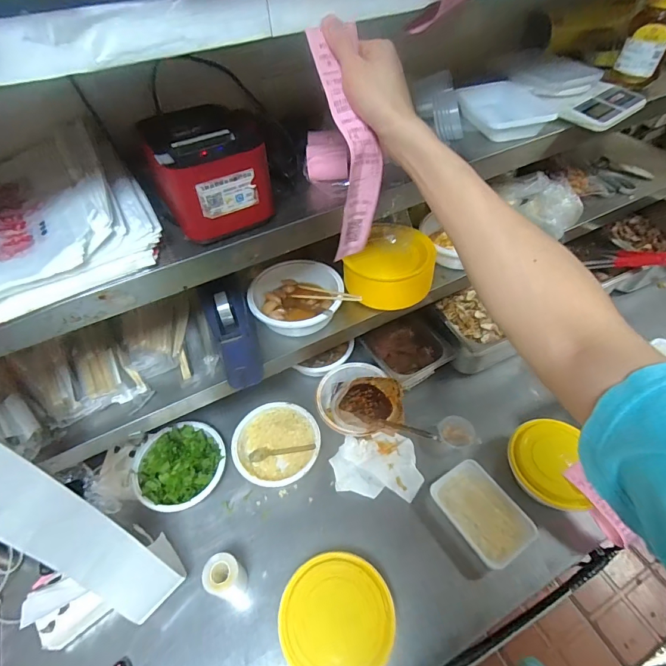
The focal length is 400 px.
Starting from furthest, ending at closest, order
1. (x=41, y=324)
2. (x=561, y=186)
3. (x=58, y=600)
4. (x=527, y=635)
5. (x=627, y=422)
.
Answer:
1. (x=527, y=635)
2. (x=561, y=186)
3. (x=58, y=600)
4. (x=41, y=324)
5. (x=627, y=422)

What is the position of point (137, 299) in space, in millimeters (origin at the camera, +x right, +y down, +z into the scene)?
(-235, -40, 485)

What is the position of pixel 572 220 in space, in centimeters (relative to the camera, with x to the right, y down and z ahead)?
(49.8, -23.5, 84.0)

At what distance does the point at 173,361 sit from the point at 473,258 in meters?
0.520

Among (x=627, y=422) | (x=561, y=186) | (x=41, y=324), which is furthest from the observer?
(x=561, y=186)

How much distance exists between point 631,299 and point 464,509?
0.795 meters

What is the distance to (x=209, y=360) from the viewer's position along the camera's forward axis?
2.232ft

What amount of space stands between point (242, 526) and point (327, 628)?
0.237 m

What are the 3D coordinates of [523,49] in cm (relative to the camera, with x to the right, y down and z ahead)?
(41.4, -61.5, 87.4)

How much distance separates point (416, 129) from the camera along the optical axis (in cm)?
37.7

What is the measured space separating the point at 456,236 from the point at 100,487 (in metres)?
0.769

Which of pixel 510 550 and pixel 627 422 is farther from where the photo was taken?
pixel 510 550

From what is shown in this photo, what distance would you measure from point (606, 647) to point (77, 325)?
1.683 metres

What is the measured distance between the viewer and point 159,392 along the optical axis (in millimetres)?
663

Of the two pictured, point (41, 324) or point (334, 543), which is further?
point (334, 543)

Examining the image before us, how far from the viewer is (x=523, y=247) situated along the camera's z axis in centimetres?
34.2

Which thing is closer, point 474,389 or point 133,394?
point 133,394

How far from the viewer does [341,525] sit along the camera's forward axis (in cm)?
74.8

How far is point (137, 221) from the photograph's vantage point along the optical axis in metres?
0.472

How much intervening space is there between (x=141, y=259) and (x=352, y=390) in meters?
0.511

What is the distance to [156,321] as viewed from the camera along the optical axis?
2.417 feet

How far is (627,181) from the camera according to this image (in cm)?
99.0

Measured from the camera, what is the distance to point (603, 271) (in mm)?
1011
